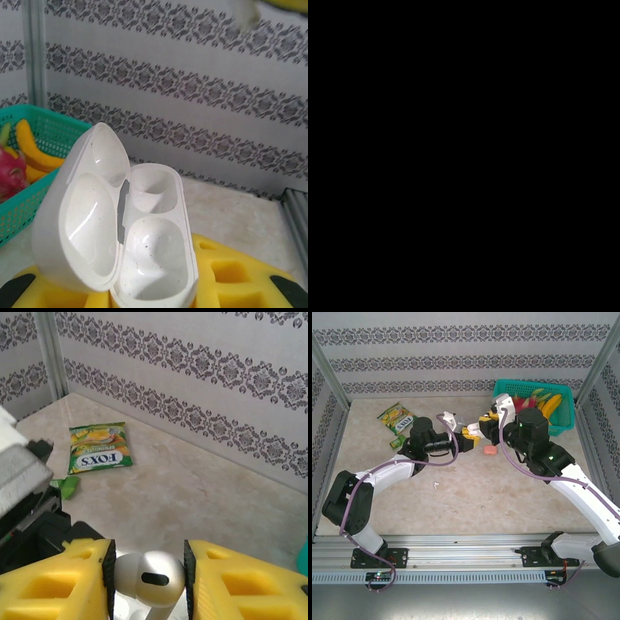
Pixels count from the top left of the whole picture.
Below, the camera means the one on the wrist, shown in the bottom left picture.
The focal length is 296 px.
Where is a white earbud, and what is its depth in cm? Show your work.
Location: (152, 582)
Opposite edges: (116, 585), (184, 585)
Span in pixels = 184 − 116 = 68 px
Real span ≈ 2.0 cm
Depth = focal length × real span / span in pixels = 296 × 2.0 / 68 = 8.7 cm
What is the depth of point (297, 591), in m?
0.06
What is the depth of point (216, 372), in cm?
56.9
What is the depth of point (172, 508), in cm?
55.9
